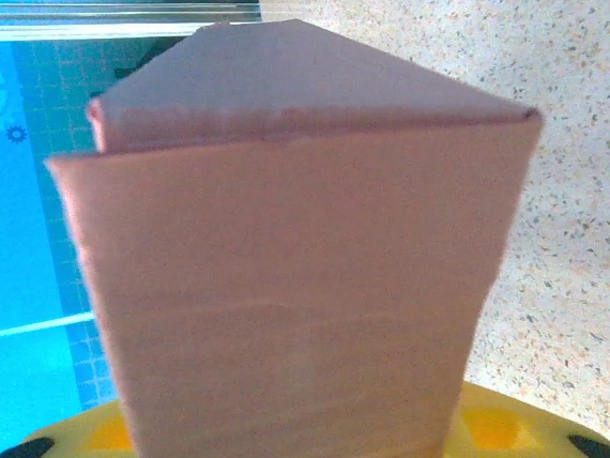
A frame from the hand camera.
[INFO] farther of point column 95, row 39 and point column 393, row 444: point column 95, row 39
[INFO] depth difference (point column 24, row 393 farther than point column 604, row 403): 0.486 m
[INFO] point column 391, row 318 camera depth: 0.051 m
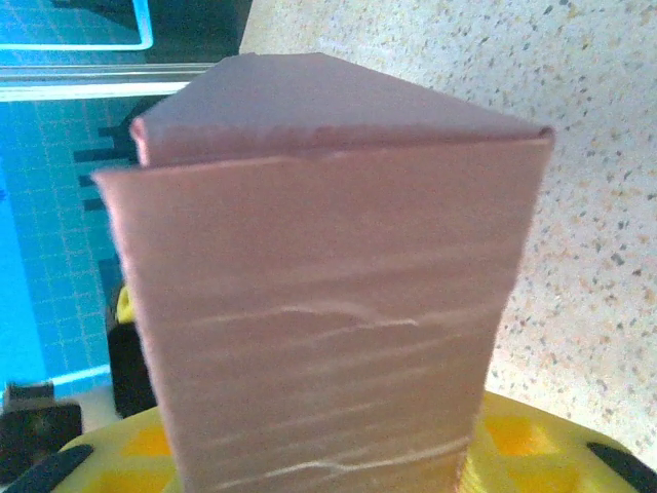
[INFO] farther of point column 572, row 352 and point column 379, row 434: point column 572, row 352
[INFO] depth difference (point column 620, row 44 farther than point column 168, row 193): 0.094 m
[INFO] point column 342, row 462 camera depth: 0.059 m
